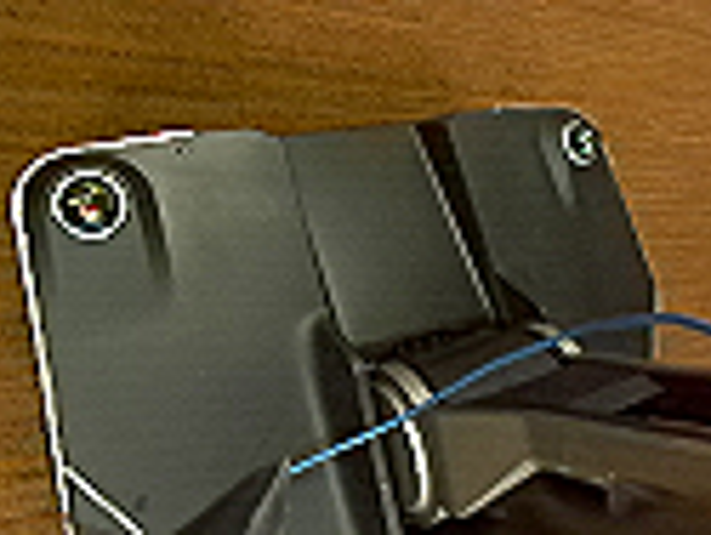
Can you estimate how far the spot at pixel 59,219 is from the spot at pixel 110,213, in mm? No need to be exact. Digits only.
35
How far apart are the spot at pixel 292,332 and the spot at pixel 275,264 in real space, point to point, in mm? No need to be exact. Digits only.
62
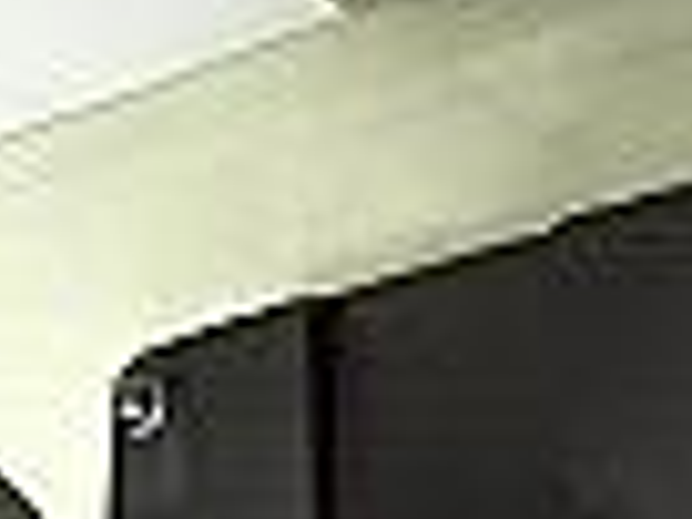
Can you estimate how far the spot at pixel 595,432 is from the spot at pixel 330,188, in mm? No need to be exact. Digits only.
557
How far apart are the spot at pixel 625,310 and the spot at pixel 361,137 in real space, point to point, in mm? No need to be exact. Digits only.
528
